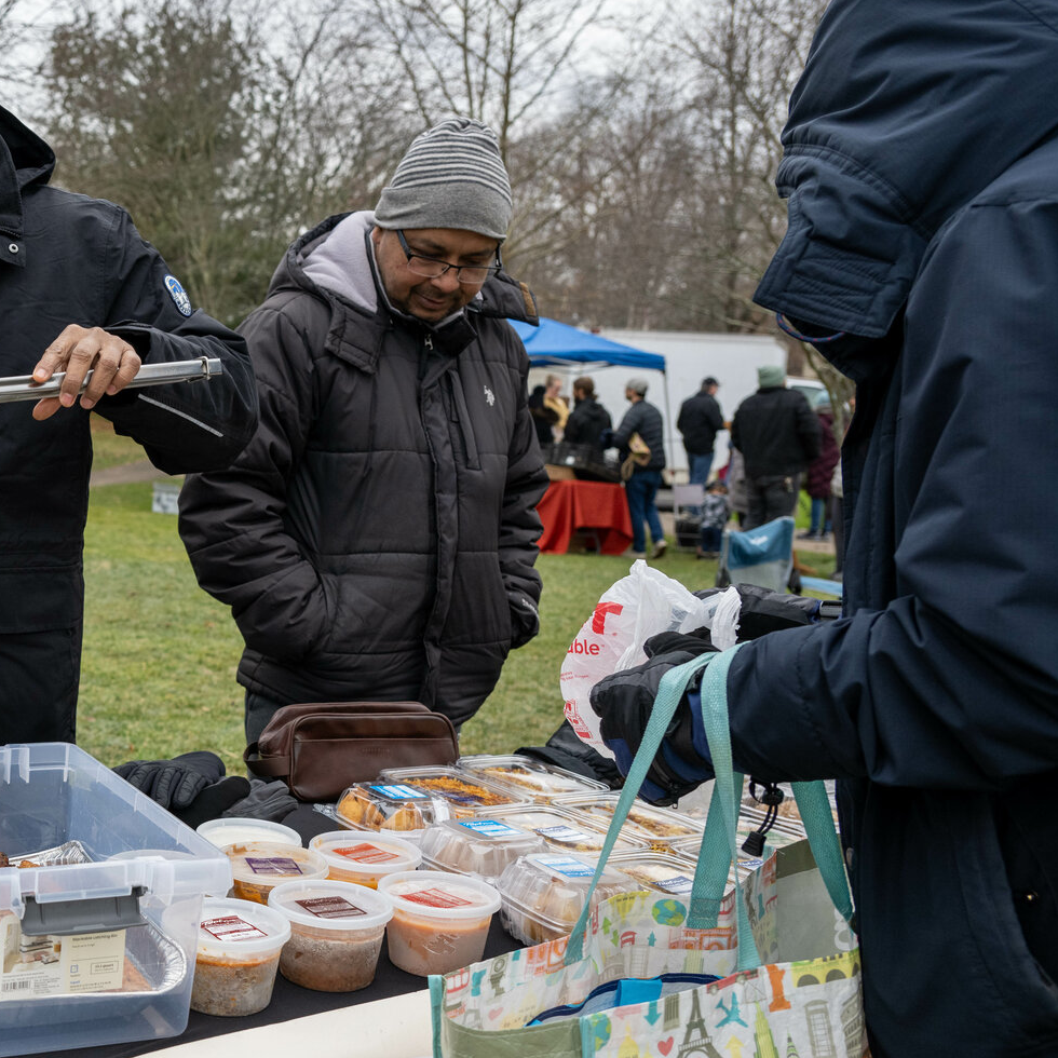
The z-distance from the camera to the brown leather pouch is 2.35 meters.
Weighing the surface at [303, 591] against the metal tongs @ [53, 384] for camera distance, the nearer is the metal tongs @ [53, 384].
Of the two, the surface at [93, 893] and the surface at [419, 614], the farther is the surface at [419, 614].
